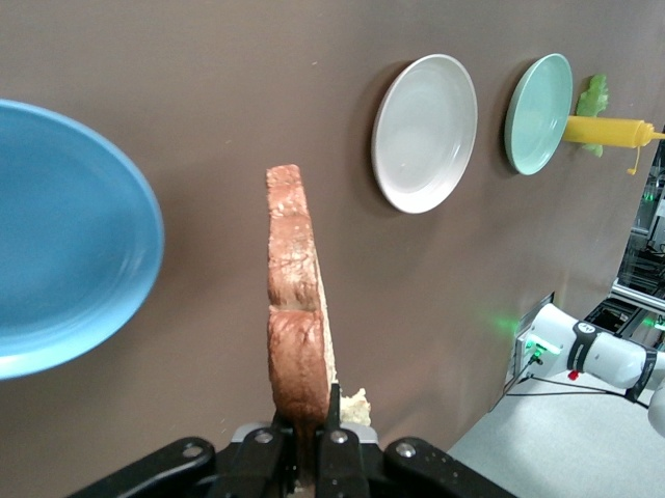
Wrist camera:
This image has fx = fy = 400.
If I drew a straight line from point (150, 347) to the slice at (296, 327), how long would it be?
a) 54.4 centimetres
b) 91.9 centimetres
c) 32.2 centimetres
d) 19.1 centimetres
c) 32.2 centimetres
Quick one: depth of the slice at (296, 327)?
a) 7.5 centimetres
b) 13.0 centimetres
b) 13.0 centimetres
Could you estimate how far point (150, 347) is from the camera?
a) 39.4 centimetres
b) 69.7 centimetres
a) 39.4 centimetres
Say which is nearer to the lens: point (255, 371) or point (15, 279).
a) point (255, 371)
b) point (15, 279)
b) point (15, 279)
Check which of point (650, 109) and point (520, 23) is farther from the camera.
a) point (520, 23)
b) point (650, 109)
b) point (650, 109)
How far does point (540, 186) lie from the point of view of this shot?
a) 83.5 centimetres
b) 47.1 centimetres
a) 83.5 centimetres
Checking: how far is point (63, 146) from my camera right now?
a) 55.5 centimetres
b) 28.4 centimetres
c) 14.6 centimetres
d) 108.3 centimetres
b) 28.4 centimetres
